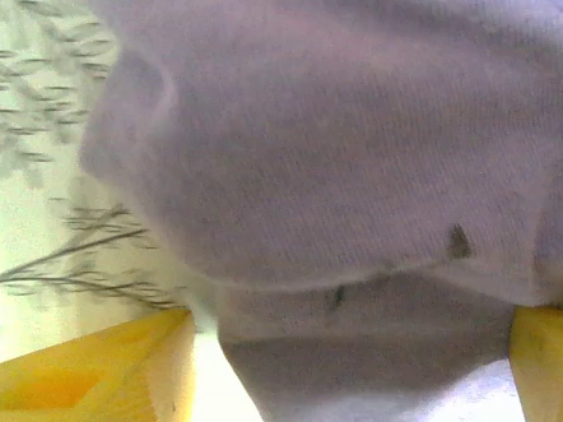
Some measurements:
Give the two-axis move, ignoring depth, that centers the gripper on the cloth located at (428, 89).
1.0 centimeters to the right; 4.8 centimeters up.
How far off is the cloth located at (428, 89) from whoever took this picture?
7.2 centimeters.
